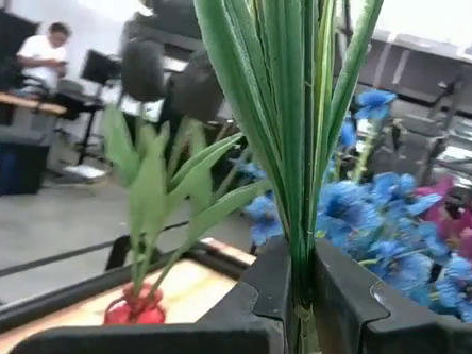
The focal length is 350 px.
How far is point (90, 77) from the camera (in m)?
3.52
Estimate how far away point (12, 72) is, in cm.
331.6
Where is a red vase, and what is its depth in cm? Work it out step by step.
Pixel: (132, 309)
Edge pixels: (109, 304), (158, 303)
Span in pixels = sqrt((158 - 109)^2 + (304 - 303)^2) = 49 px
Physical span: about 4.2 cm
Distance = focal length * physical span / span in pixels = 350 * 4.2 / 49 = 30.0 cm
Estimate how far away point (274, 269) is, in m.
0.08
